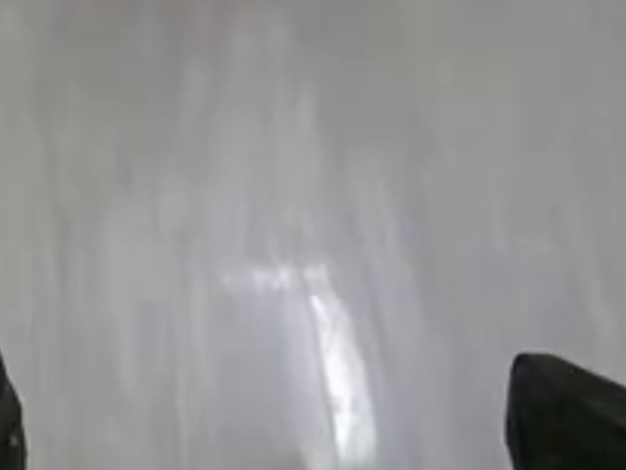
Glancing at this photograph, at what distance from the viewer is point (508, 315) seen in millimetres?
180

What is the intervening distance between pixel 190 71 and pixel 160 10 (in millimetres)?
14

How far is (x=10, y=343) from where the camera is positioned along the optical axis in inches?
6.32

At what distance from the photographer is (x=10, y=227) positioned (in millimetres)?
166

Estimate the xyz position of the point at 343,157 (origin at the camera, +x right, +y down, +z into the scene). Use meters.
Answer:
(0.005, -0.014, 0.182)

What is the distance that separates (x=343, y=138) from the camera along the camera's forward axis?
0.602ft

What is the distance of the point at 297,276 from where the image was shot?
174 mm

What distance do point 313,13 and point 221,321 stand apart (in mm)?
63

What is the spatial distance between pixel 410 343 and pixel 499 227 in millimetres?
28

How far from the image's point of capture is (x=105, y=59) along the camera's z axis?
0.585ft

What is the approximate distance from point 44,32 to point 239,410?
78 millimetres

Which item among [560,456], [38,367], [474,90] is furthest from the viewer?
[474,90]

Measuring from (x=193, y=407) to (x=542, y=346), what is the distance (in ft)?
0.204

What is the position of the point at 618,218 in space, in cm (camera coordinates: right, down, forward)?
(5.5, -0.3, 19.0)

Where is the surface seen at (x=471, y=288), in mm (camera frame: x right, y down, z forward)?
(27, 9, 180)

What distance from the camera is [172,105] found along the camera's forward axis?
0.179m

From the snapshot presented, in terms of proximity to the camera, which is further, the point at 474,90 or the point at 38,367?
the point at 474,90

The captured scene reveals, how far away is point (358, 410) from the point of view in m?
0.169

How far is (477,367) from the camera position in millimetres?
176

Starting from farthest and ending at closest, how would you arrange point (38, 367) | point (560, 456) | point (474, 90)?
1. point (474, 90)
2. point (38, 367)
3. point (560, 456)

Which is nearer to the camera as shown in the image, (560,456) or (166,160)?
(560,456)

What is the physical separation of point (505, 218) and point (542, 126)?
20 mm
